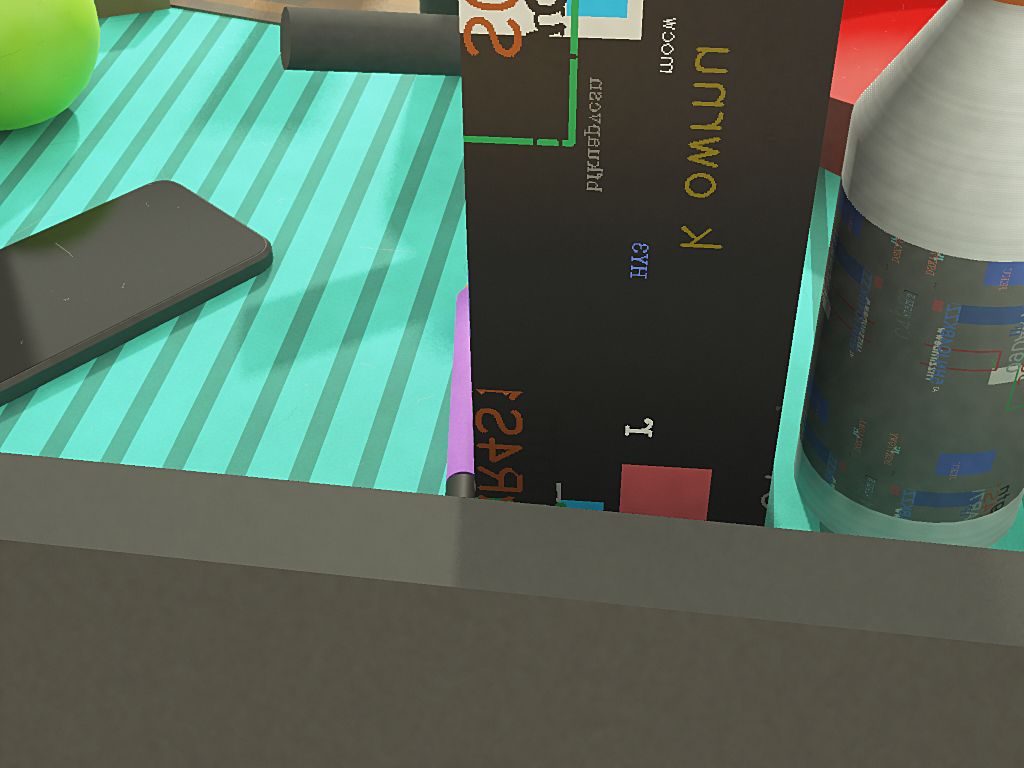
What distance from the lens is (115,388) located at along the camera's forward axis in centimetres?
44.4

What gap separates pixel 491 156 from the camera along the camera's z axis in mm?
240

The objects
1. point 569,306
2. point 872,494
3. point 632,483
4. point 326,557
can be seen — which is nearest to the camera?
point 326,557

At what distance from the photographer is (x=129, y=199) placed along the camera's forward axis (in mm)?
515

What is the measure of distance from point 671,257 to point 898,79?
0.11m

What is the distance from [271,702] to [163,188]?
317mm

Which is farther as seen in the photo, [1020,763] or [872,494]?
[872,494]

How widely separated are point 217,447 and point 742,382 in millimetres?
206

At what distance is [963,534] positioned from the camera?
1.243ft

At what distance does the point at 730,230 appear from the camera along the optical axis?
0.24 meters

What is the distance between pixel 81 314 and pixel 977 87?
291mm

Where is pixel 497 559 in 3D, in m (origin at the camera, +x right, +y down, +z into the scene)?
(-0.002, 0.028, 0.223)

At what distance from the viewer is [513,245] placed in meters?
0.25

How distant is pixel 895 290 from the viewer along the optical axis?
1.104ft

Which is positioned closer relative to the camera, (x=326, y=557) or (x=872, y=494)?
(x=326, y=557)

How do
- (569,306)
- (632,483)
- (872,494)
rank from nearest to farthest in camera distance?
(569,306) → (632,483) → (872,494)

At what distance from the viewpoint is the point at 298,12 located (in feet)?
1.58

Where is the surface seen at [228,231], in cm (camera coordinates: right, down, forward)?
(-10.1, -5.4, 49.8)

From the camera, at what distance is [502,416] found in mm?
277

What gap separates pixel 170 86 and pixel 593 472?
38.5cm

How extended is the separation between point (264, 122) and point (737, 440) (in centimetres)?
35.5

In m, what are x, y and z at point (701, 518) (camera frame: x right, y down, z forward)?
(0.039, 0.028, 0.290)

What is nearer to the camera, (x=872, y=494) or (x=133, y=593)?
(x=133, y=593)
